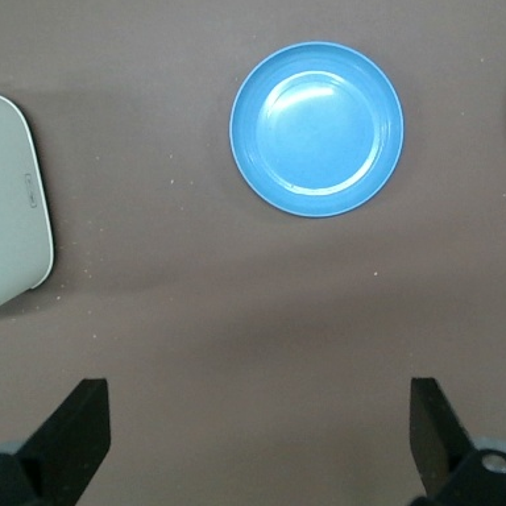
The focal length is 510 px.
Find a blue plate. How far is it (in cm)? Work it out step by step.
Location: (318, 120)
Opposite edges: (316, 42), (316, 216)
Size in the image = 216 - 42 = 174 px
Real size ≈ 19.9 cm
Depth = focal length * real size / size in the image = 510 * 19.9 / 174 = 58.3 cm
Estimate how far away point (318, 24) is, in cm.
59.3
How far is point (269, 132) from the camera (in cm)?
59.6
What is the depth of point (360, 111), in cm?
59.7
